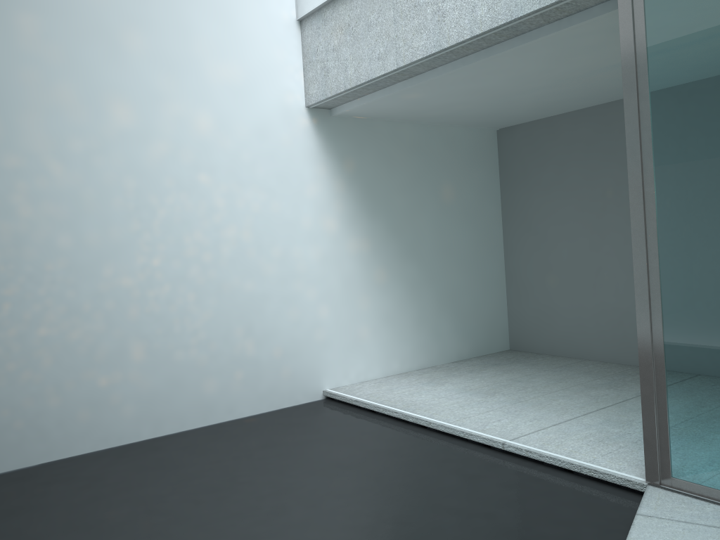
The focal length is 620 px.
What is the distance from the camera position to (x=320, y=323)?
4502 millimetres

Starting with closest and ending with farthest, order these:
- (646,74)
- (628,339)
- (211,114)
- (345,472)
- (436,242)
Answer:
(646,74) < (345,472) < (211,114) < (628,339) < (436,242)

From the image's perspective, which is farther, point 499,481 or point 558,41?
point 558,41

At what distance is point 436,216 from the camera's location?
17.0 ft

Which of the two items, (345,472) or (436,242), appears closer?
(345,472)

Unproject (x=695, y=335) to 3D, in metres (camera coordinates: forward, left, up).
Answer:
(2.35, -1.26, -0.33)

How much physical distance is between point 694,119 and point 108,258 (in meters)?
3.08

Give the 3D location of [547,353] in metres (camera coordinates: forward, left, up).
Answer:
(5.33, -1.60, -0.90)

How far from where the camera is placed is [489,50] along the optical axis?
3.33 meters

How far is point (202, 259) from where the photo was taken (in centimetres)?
400

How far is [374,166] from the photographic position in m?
4.83

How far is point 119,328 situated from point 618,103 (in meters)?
3.84

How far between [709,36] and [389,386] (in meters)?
3.05

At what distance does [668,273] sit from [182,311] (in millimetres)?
2770

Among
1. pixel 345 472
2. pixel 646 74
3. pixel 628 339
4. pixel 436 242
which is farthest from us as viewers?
pixel 436 242

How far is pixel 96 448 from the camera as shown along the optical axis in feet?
11.8

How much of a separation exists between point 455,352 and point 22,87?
370 centimetres

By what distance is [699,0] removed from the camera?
2272 mm

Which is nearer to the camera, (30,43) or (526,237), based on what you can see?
(30,43)

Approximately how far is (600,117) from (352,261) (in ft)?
7.27

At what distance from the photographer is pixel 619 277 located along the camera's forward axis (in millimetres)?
4749

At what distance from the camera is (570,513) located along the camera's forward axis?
2425mm

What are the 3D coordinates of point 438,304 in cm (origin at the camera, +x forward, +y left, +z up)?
(517, -65, -47)
